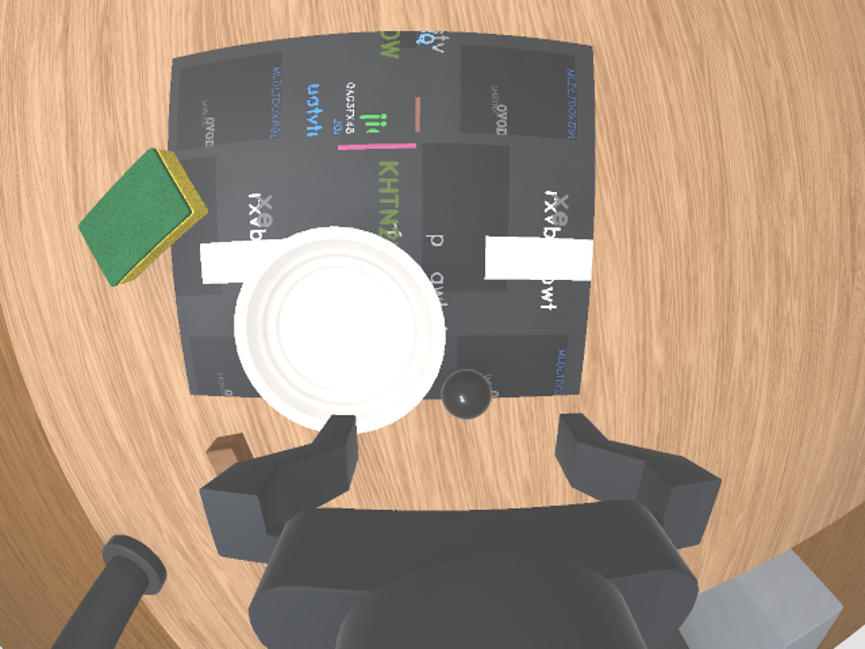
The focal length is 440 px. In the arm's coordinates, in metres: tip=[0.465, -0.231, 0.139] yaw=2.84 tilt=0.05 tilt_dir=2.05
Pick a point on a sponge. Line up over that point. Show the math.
Sponge: pixel (141, 217)
Spot straight below the gripper: (435, 315)
Offset right in the picture ≈ -0.225 m
Offset up in the picture ≈ 0.085 m
Picture right, in the arm's axes = (cos(yaw), sin(yaw)) = (cos(2.84), sin(2.84)) = (-0.955, 0.297)
Picture up, in the arm's axes = (-sin(yaw), cos(yaw)) = (-0.297, -0.955)
Move = offset right × picture right + offset up × picture up = -0.225 × (-0.955, 0.297) + 0.085 × (-0.297, -0.955) = (0.190, -0.148) m
New position = tip + move = (0.465, -0.231) + (0.190, -0.148) = (0.655, -0.379) m
Length of the move = √(0.190² + (-0.148)²) = 0.241 m
Lined up before moving (within 0.02 m)? 0.241 ≥ 0.02, so no
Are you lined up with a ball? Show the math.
Ball: pixel (466, 394)
Spot straight below the gripper: (435, 315)
Offset right in the picture ≈ 0.024 m
Offset up in the picture ≈ -0.056 m
Picture right, in the arm's axes = (cos(yaw), sin(yaw)) = (cos(2.84), sin(2.84)) = (-0.955, 0.297)
Picture up, in the arm's axes = (-sin(yaw), cos(yaw)) = (-0.297, -0.955)
Move = offset right × picture right + offset up × picture up = 0.024 × (-0.955, 0.297) + (-0.056) × (-0.297, -0.955) = (-0.006, 0.061) m
New position = tip + move = (0.465, -0.231) + (-0.006, 0.061) = (0.459, -0.170) m
Length of the move = √((-0.006)² + 0.061²) = 0.061 m
Lined up (within 0.02 m)? 0.061 ≥ 0.02, so no
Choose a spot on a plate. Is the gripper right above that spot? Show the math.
Plate: pixel (339, 329)
Spot straight below the gripper: (435, 315)
Offset right in the picture ≈ -0.073 m
Offset up in the picture ≈ -0.014 m
Picture right, in the arm's axes = (cos(yaw), sin(yaw)) = (cos(2.84), sin(2.84)) = (-0.955, 0.297)
Picture up, in the arm's axes = (-sin(yaw), cos(yaw)) = (-0.297, -0.955)
Move = offset right × picture right + offset up × picture up = -0.073 × (-0.955, 0.297) + (-0.014) × (-0.297, -0.955) = (0.074, -0.008) m
New position = tip + move = (0.465, -0.231) + (0.074, -0.008) = (0.539, -0.239) m
Length of the move = √(0.074² + (-0.008)²) = 0.074 m
Lined up (within 0.02 m)? 0.074 ≥ 0.02, so no
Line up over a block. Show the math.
Block: pixel (227, 452)
Spot straight below the gripper: (435, 315)
Offset right in the picture ≈ -0.179 m
Offset up in the picture ≈ -0.118 m
Picture right, in the arm's axes = (cos(yaw), sin(yaw)) = (cos(2.84), sin(2.84)) = (-0.955, 0.297)
Picture up, in the arm's axes = (-sin(yaw), cos(yaw)) = (-0.297, -0.955)
Move = offset right × picture right + offset up × picture up = -0.179 × (-0.955, 0.297) + (-0.118) × (-0.297, -0.955) = (0.206, 0.060) m
New position = tip + move = (0.465, -0.231) + (0.206, 0.060) = (0.671, -0.171) m
Length of the move = √(0.206² + 0.060²) = 0.215 m
Lined up before moving (within 0.02 m)? 0.215 ≥ 0.02, so no
